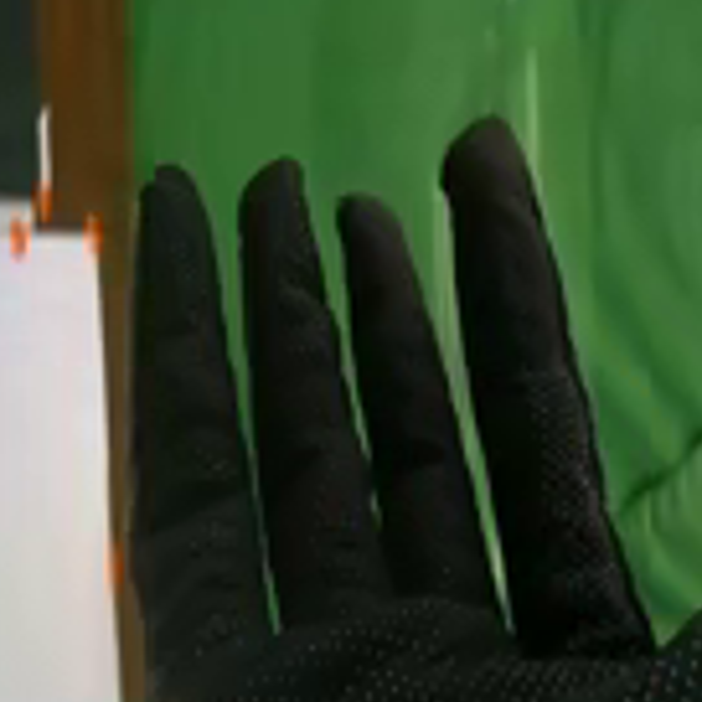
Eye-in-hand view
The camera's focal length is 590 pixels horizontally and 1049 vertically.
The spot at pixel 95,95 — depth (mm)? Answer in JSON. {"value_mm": 452}
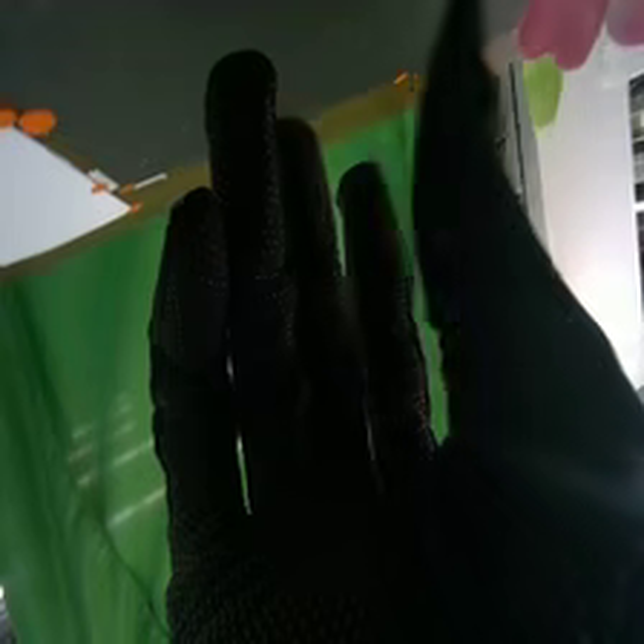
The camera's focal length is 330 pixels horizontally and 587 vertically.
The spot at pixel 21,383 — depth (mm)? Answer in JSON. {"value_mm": 974}
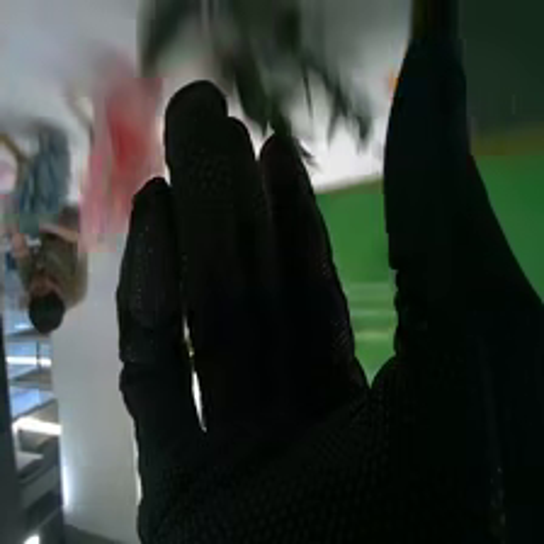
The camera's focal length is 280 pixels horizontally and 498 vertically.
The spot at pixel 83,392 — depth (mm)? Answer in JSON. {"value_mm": 2805}
